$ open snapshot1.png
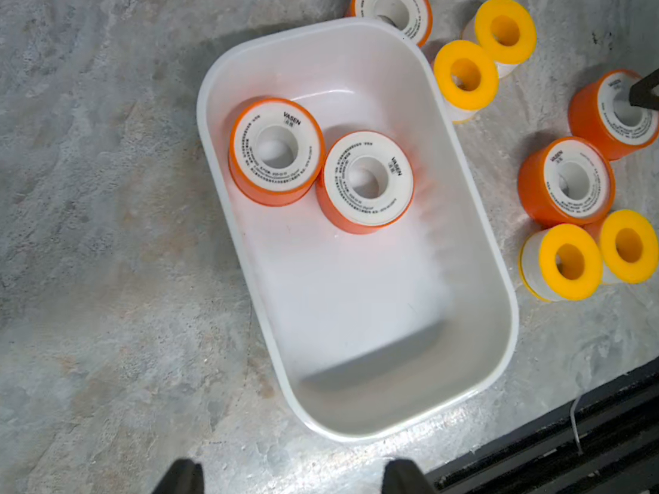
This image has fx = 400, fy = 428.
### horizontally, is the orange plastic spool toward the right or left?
Right.

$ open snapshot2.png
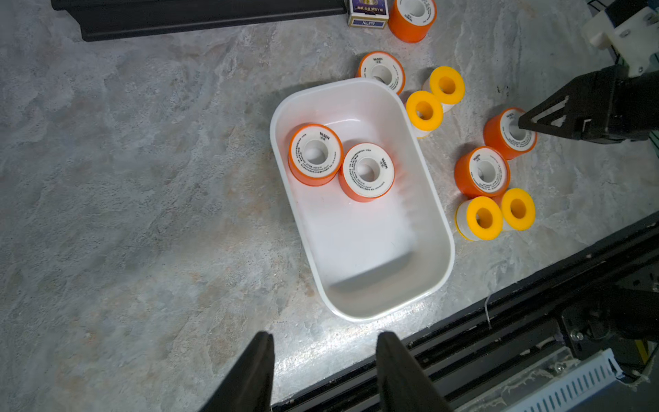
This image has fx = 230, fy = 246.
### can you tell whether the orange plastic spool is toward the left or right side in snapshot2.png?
Right.

